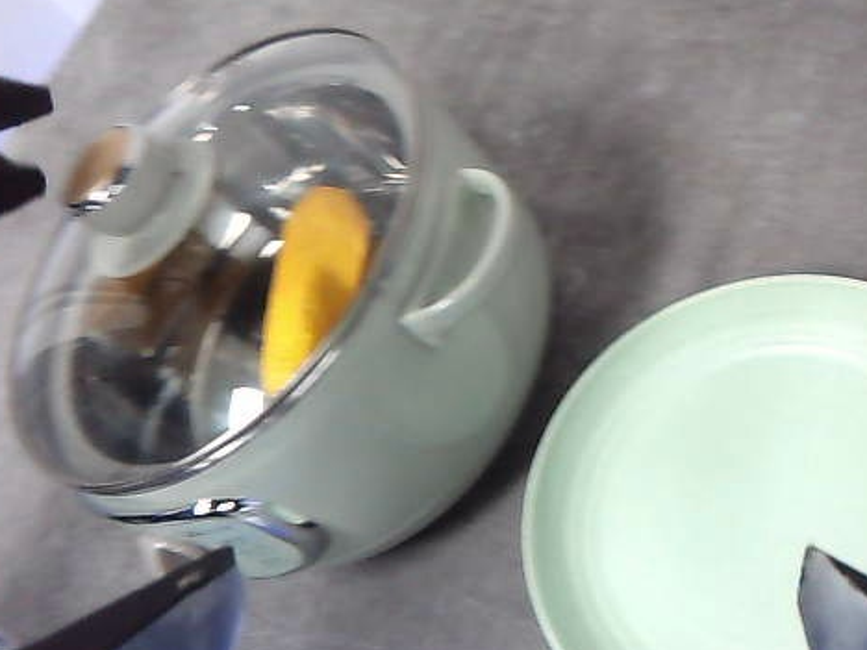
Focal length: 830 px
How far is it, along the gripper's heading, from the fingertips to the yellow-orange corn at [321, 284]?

Approximately 11.8 in.

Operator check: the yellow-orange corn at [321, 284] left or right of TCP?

Left.

